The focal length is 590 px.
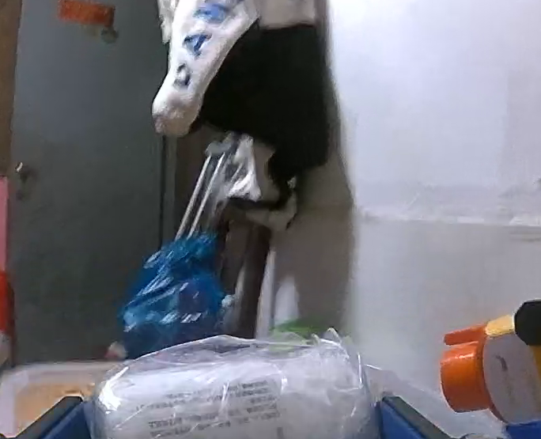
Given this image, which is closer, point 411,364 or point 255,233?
point 411,364

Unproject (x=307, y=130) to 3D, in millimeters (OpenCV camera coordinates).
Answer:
(93, -223, 1476)

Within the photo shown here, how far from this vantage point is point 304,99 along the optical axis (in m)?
1.489

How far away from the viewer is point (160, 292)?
1.733 m

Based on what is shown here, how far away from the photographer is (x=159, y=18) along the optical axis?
2751 mm

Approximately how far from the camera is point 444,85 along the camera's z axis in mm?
1165

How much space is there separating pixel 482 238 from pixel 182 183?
196.1 cm

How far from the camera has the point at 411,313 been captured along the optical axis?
123.3 centimetres

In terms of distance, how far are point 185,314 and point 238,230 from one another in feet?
1.179

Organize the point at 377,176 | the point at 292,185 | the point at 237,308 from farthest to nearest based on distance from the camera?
the point at 237,308, the point at 292,185, the point at 377,176

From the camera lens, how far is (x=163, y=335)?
5.199 ft

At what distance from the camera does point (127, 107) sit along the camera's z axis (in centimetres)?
272.2

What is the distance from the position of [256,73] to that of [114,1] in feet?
5.173

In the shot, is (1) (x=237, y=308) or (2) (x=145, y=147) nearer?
(1) (x=237, y=308)

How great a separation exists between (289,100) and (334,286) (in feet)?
1.589

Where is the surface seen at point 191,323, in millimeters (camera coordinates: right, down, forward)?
(-221, 293, 1634)

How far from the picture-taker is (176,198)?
2.855 metres

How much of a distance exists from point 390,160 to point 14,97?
186.9cm

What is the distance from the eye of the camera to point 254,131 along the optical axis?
1417mm

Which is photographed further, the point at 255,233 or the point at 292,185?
the point at 255,233

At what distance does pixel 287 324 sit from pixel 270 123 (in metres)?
0.507

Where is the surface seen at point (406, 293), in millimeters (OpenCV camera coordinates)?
(295, 156, 1250)

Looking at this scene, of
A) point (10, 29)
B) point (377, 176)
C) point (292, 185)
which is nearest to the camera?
point (377, 176)
